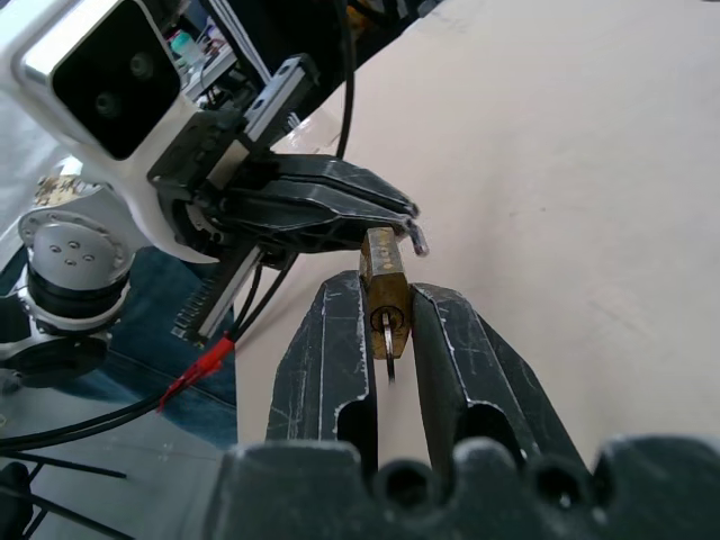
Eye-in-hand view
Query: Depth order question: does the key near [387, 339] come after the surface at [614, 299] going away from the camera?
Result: no
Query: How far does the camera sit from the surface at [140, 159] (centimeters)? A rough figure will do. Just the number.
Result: 16
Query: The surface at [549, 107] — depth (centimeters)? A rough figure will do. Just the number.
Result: 31
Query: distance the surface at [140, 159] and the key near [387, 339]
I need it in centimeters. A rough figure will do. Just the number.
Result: 11
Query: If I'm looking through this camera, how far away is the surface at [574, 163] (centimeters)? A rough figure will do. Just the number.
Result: 26
